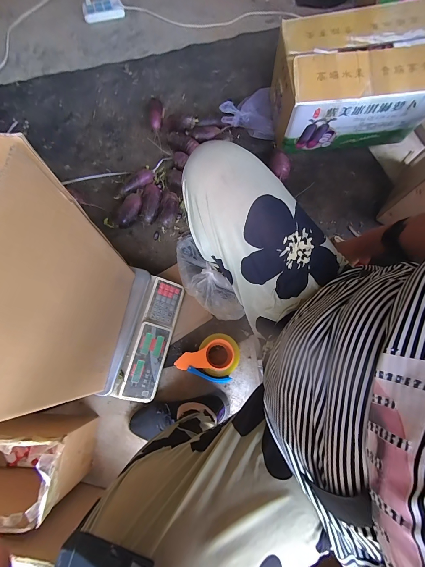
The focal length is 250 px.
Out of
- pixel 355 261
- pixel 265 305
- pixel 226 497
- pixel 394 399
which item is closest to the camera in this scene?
pixel 394 399

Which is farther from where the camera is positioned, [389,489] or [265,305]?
[265,305]

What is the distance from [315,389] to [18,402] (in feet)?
1.22

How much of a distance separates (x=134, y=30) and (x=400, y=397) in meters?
1.54

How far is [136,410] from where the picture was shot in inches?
26.50

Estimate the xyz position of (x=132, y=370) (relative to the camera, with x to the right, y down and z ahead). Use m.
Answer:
(-0.204, 0.223, 0.630)

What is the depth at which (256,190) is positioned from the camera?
1.094 feet

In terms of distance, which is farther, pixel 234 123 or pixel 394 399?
pixel 234 123

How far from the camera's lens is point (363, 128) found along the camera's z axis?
0.80 meters

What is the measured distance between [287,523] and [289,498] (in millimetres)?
23

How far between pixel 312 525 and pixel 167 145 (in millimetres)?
1090

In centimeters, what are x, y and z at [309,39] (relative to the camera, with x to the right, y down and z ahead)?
(28.0, -70.6, 71.4)

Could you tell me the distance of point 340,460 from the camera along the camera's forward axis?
232mm

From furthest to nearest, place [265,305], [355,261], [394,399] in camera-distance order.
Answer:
[355,261], [265,305], [394,399]

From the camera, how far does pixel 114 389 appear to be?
610mm

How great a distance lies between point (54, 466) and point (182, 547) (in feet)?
1.11

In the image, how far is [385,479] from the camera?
6.60 inches

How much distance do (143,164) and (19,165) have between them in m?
0.71

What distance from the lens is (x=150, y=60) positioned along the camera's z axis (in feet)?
3.35

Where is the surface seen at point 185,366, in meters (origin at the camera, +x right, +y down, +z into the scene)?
(-0.070, 0.217, 0.647)

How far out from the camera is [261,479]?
0.31 m

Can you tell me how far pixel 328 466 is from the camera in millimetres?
238
